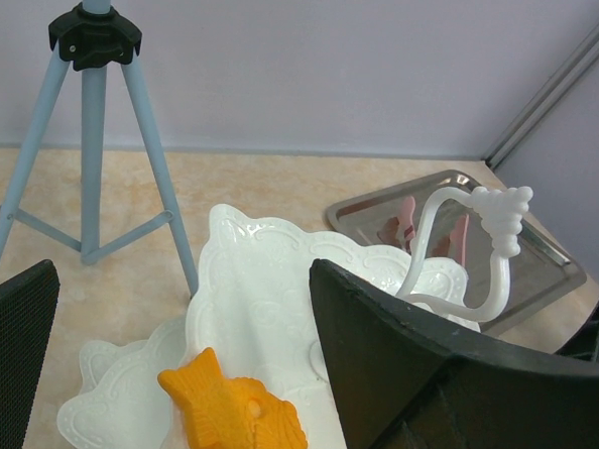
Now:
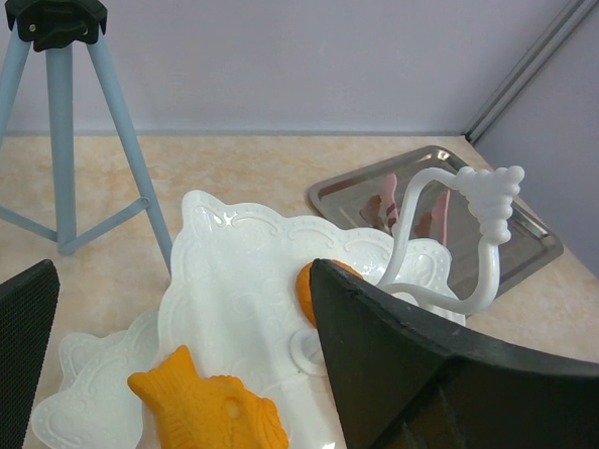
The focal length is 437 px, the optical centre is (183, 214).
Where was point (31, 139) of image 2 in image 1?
[58, 152]
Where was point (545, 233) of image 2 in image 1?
[567, 261]
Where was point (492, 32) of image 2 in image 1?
[513, 60]
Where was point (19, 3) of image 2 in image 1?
[62, 26]
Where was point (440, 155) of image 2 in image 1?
[459, 180]
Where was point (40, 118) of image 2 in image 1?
[67, 132]
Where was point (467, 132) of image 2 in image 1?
[487, 158]
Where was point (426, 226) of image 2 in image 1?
[444, 249]
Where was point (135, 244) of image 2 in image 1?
[155, 257]
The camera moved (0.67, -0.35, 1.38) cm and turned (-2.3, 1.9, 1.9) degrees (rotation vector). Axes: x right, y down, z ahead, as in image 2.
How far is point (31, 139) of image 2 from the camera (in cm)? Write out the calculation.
Same point in image 1: (58, 152)
Lens distortion: small
Without the rotation = (58, 152) rotated by (2.3, -1.9, -1.9) degrees = (39, 138)
Shift in x = 39 - 31 = 8 px, too small to triangulate
Estimated depth ≈ 63.1 cm
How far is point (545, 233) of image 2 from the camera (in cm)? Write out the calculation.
Same point in image 1: (567, 261)
Lens distortion: small
Without the rotation = (567, 261) rotated by (2.3, -1.9, -1.9) degrees = (542, 230)
Shift in x = 542 - 545 = -3 px, too small to triangulate
Estimated depth ≈ 67.8 cm
